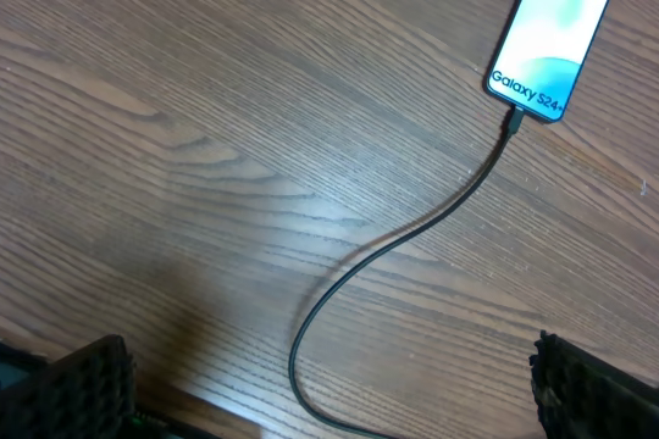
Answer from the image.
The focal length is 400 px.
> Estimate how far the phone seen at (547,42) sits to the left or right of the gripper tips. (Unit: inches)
right by 8 in
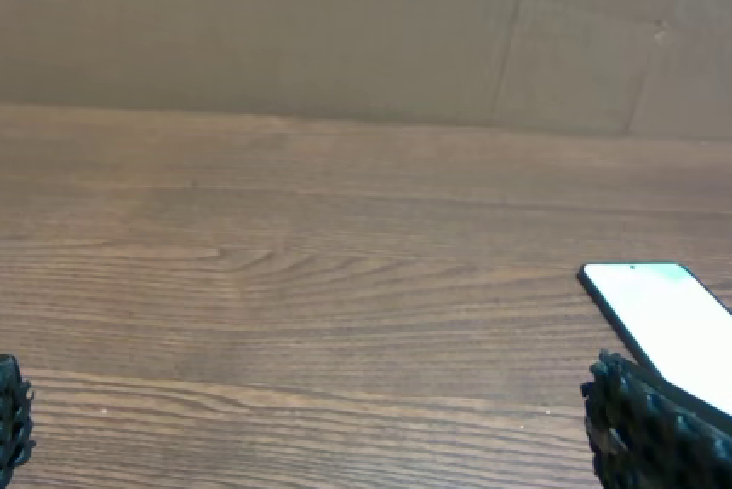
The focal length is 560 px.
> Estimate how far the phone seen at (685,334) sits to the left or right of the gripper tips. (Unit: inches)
right by 9 in
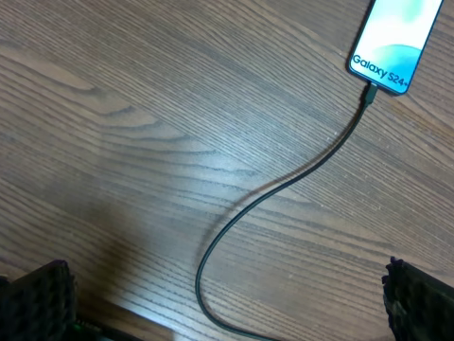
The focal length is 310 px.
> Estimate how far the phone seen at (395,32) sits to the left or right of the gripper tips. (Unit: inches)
right by 8 in
